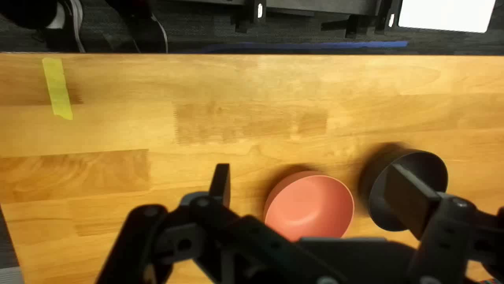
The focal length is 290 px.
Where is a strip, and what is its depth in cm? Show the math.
Pixel: (58, 88)
Opposite edges: (51, 58), (63, 118)
Apparent span = √((63 - 51)² + (118 - 58)²) = 61 px
Actual span ≈ 8.7 cm
Depth = focal length × actual span / apparent span = 290 × 8.7 / 61 = 41.4 cm
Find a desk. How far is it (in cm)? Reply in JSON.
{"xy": [252, 83], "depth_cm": 48.0}
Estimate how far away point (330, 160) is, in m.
0.557
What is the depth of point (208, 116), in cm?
48.1
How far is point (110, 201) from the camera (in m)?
0.489
